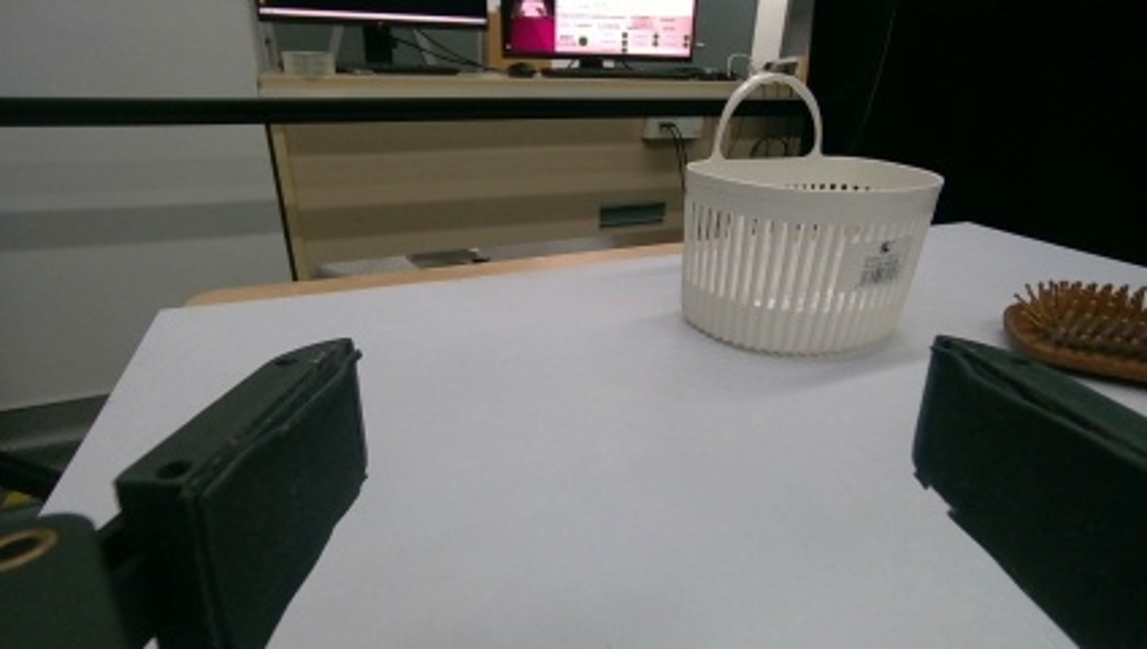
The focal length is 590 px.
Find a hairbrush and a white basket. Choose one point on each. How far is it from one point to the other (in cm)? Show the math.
Hairbrush: pixel (1078, 323), depth ≈ 35.5 cm
White basket: pixel (807, 225), depth ≈ 31.6 cm
Difference across the image ≈ 18.9 cm
Depth difference = 35.5 − 31.6 = 3.9 cm
Straight-line distance = √(difference across the image² + depth difference²) = √(18.9² + 3.9²) = 19.3 cm
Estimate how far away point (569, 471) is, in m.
0.250
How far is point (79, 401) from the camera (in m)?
1.300
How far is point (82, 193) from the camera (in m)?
1.157
